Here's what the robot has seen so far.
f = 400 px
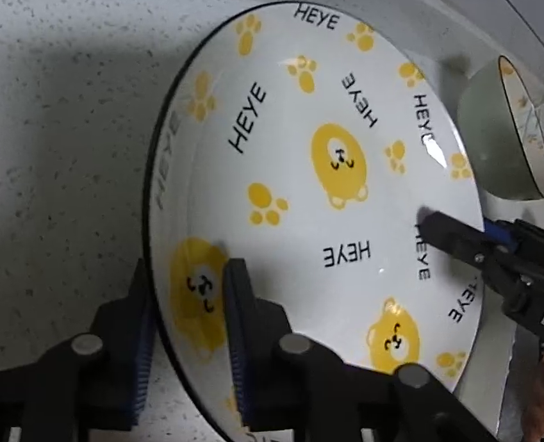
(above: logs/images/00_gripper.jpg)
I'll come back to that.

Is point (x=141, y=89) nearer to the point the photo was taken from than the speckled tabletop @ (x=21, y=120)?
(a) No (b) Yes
(a) No
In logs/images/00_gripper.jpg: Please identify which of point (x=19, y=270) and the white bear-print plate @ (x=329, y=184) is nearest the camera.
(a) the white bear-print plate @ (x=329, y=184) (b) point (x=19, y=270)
(b) point (x=19, y=270)
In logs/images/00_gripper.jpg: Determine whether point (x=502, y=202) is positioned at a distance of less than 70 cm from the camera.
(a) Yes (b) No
(a) Yes
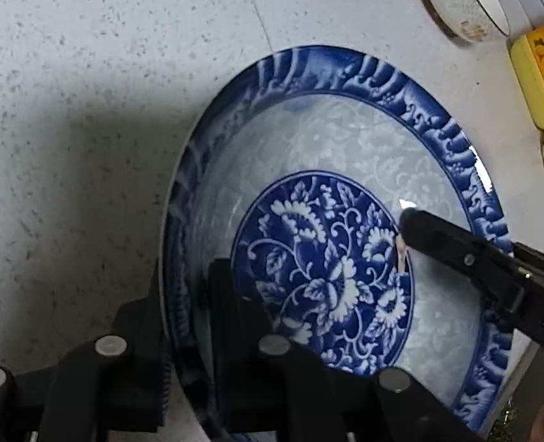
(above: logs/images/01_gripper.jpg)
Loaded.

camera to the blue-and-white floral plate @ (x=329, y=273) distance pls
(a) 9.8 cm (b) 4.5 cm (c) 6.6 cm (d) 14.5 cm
(d) 14.5 cm
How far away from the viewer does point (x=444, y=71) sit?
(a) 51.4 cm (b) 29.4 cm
(b) 29.4 cm
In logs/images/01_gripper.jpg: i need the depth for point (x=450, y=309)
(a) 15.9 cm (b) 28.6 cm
(a) 15.9 cm
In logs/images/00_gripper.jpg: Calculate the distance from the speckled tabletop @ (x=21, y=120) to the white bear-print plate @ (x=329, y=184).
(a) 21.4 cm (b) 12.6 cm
(b) 12.6 cm
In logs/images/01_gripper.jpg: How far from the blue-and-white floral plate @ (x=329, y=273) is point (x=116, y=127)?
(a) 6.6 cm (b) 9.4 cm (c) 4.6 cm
(b) 9.4 cm
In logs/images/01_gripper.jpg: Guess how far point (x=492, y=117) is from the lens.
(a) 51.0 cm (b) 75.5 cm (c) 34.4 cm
(c) 34.4 cm
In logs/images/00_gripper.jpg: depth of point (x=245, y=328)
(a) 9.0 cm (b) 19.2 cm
(a) 9.0 cm
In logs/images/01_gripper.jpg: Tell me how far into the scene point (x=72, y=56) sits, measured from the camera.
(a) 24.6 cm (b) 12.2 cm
(b) 12.2 cm
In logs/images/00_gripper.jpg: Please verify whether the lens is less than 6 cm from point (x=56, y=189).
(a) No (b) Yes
(a) No
